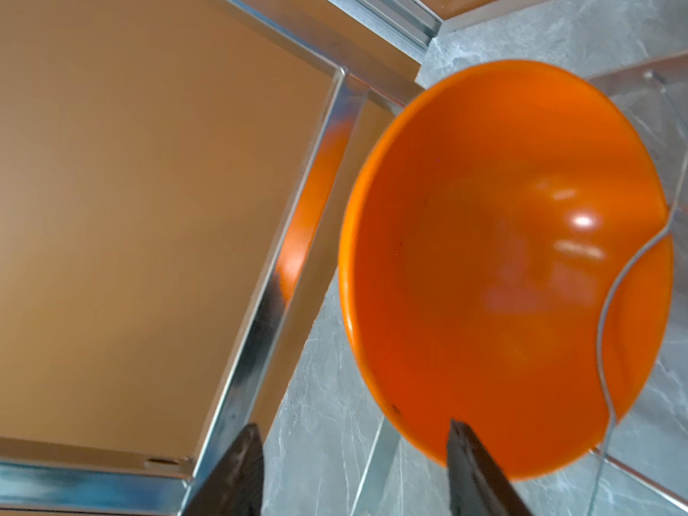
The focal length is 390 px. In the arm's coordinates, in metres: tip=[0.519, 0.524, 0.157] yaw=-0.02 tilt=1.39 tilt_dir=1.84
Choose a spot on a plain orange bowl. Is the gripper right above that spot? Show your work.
Plain orange bowl: pixel (505, 205)
Spot straight below the gripper: (422, 458)
Error right in the image ≈ 0.037 m
Error up in the image ≈ 0.068 m
Image right, in the arm's axes = (cos(yaw), sin(yaw)) = (cos(-0.02), sin(-0.02)) = (1.000, -0.020)
Image up, in the arm's axes = (-sin(yaw), cos(yaw)) = (0.020, 1.000)
Move = error right * image right + error up * image up = 0.037 * (1.000, -0.020) + 0.068 * (0.020, 1.000) = (0.038, 0.067) m
New position = tip + move = (0.519, 0.524) + (0.038, 0.067) = (0.557, 0.591) m
Length of the move = sqrt(0.038^2 + 0.067^2) = 0.077 m
Lined up (within 0.02 m)? 0.077 >= 0.02, so no
